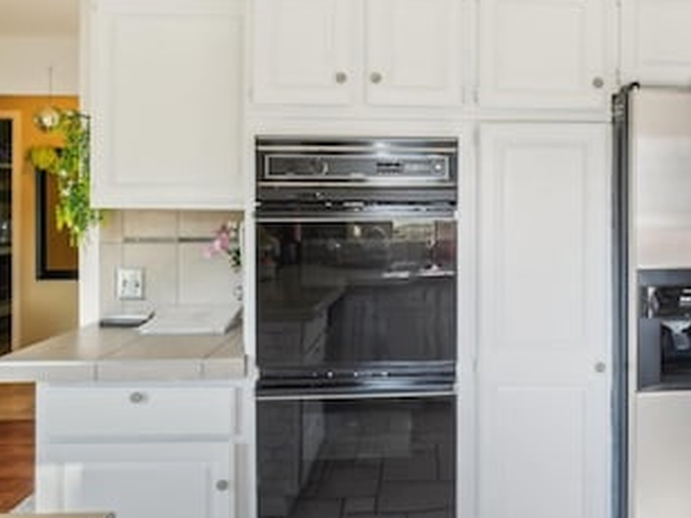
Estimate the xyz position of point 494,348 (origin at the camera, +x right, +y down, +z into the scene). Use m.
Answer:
(0.51, 0.30, 2.23)

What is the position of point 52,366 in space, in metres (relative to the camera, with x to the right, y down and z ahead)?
(-0.86, 0.32, 2.30)

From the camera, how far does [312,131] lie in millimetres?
2270

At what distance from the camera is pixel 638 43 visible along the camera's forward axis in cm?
214

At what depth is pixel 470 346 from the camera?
7.36 feet

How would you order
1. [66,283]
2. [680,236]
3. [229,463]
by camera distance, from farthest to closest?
[66,283] → [229,463] → [680,236]

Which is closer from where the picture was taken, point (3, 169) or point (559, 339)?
point (559, 339)

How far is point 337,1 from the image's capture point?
2240mm

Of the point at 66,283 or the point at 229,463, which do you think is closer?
the point at 229,463

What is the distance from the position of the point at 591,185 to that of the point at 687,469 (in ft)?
3.17

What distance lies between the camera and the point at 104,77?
2611 millimetres

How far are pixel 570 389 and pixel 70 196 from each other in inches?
78.8

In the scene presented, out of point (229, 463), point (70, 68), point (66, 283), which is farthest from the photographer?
point (66, 283)

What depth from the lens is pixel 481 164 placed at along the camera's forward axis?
2.19 m

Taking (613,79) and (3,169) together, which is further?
(3,169)

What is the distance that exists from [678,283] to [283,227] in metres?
1.28

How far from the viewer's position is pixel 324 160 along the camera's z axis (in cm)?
223

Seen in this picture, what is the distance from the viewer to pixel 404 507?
230 cm

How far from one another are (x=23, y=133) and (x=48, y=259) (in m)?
1.13

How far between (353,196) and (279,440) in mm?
827

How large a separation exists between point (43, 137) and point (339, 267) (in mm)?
5027

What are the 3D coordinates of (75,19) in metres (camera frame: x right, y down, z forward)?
(-1.48, -1.37, 4.07)

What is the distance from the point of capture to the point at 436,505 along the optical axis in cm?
229
